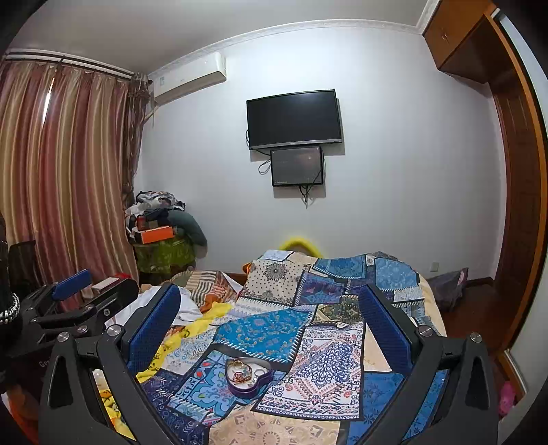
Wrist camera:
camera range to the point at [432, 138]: 1.220m
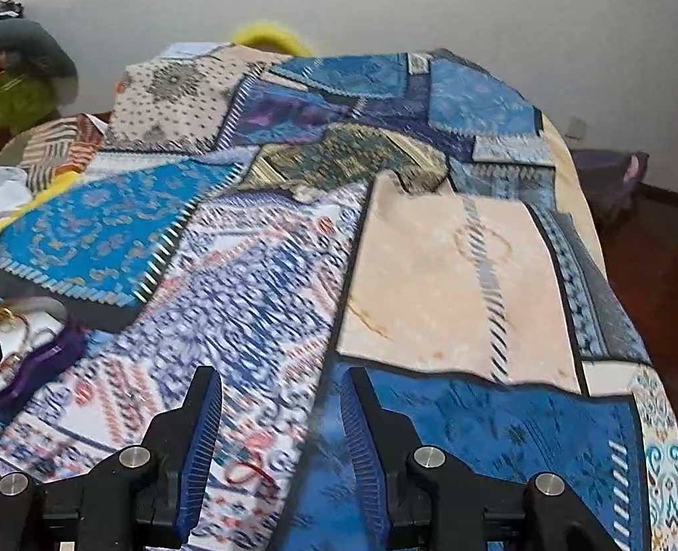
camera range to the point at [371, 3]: 1.202m
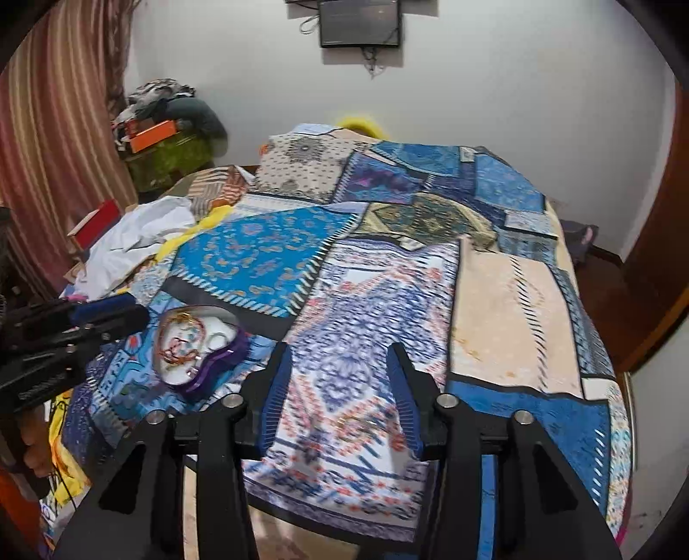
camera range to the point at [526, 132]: 0.977m
